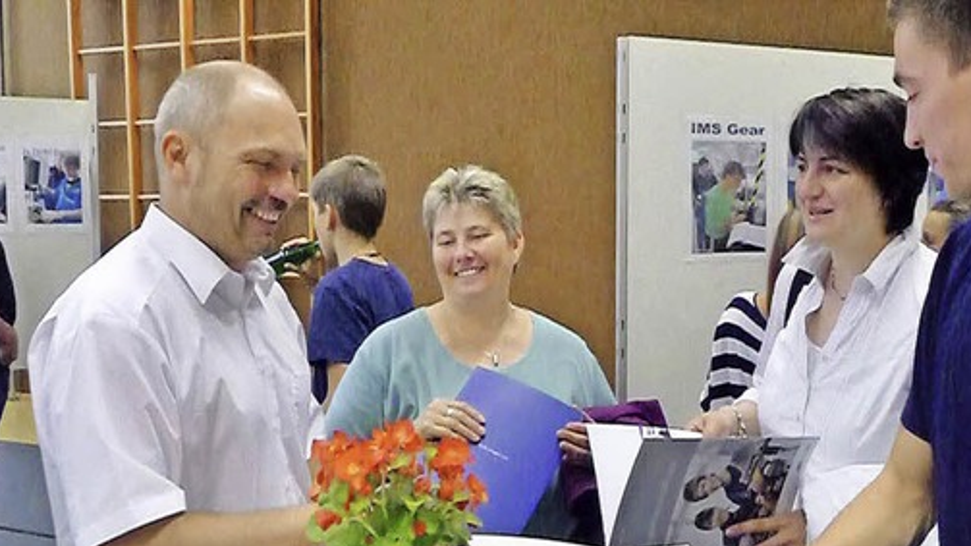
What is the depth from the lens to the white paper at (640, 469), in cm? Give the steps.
Edges: (639, 426), (639, 545)
Real size across the view ≈ 18.7 cm
Size in pixels = 545 - 426 = 119 px
Focal length ≈ 1260 px
Distance = focal length * real size / size in pixels = 1260 * 18.7 / 119 = 198.0 cm
